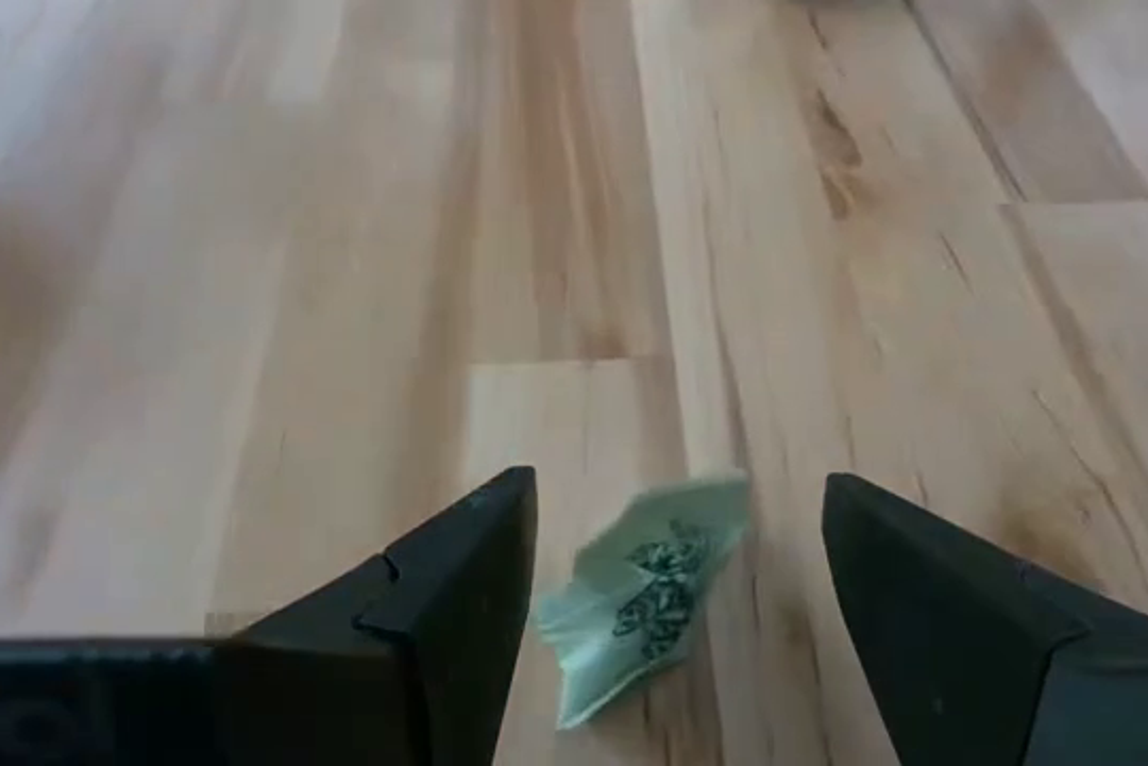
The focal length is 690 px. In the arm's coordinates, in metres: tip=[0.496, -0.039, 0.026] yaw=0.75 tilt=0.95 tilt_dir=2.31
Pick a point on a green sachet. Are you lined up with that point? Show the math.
Green sachet: pixel (615, 620)
Where the gripper would land if lowered vertically: (683, 549)
Gap right in the image: about -0.012 m
Gap up in the image: about -0.012 m
Image right, in the arm's axes = (cos(yaw), sin(yaw)) = (cos(0.75), sin(0.75)) = (0.732, 0.682)
Image up, in the arm's axes = (-sin(yaw), cos(yaw)) = (-0.682, 0.732)
Move = gap right * image right + gap up * image up = -0.012 * (0.732, 0.682) + (-0.012) * (-0.682, 0.732) = (-0.001, -0.017) m
Target = tip + move = (0.496, -0.039) + (-0.001, -0.017) = (0.495, -0.056) m
Length of the move = sqrt((-0.001)^2 + (-0.017)^2) = 0.017 m
Lined up (within 0.02 m)? 0.017 < 0.02, so yes
